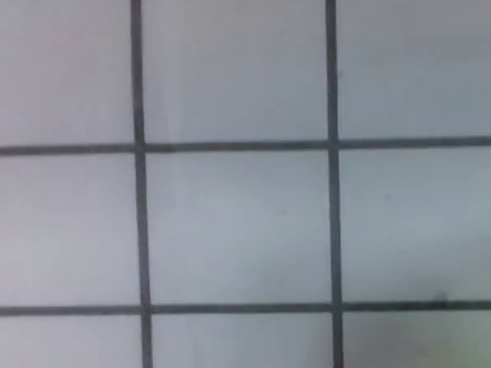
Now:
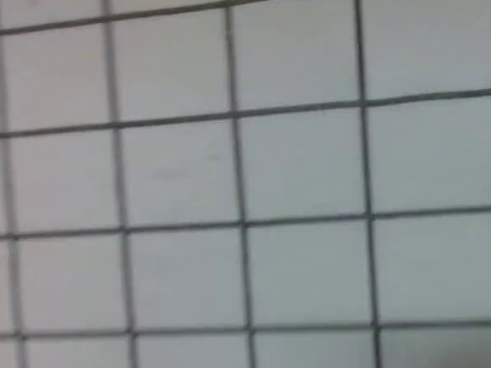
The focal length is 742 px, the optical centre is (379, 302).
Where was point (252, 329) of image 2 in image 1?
out of view
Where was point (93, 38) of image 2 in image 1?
out of view
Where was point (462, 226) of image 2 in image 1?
[272, 168]
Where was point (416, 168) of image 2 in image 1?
[208, 82]
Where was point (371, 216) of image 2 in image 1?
[144, 148]
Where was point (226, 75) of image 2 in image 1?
out of view
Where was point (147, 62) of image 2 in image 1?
out of view
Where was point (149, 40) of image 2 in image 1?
out of view
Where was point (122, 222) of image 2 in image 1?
out of view
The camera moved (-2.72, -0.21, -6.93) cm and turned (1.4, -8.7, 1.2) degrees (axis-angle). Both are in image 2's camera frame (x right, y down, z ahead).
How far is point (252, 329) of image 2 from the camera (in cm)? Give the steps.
Match in image 1: out of view, so can't triangulate
Depth ≈ 27.1 cm
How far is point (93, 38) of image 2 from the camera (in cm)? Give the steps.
Match in image 1: out of view, so can't triangulate
Depth ≈ 27.8 cm
